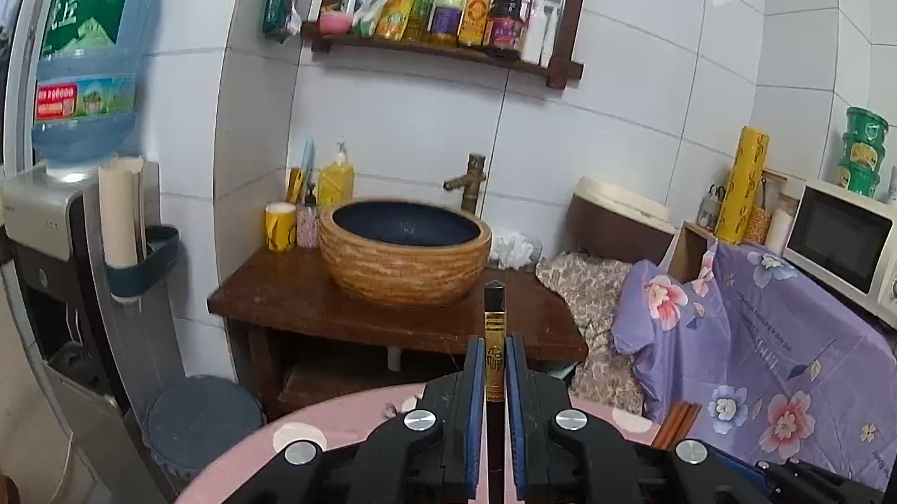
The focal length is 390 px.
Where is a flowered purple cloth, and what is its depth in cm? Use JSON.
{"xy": [786, 374], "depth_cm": 67.3}
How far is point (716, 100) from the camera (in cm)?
109.2
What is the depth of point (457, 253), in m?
0.728
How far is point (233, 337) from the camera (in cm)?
73.5
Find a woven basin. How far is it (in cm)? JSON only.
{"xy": [391, 252], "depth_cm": 67.2}
